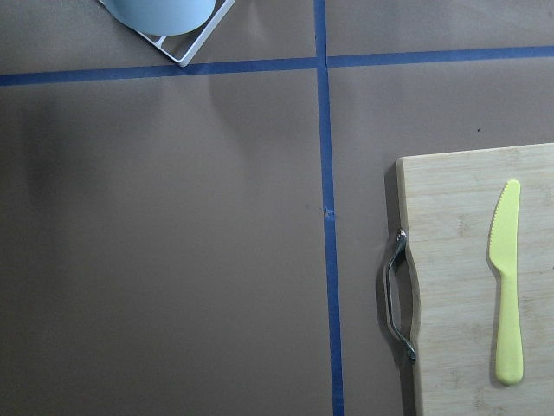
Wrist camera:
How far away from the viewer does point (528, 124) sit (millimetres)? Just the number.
360
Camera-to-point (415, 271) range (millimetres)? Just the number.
350
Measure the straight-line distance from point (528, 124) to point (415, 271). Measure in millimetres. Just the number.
168
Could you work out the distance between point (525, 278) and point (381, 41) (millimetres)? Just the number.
244
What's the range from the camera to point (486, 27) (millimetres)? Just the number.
360
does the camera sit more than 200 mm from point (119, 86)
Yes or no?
yes
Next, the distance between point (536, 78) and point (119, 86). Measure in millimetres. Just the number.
374
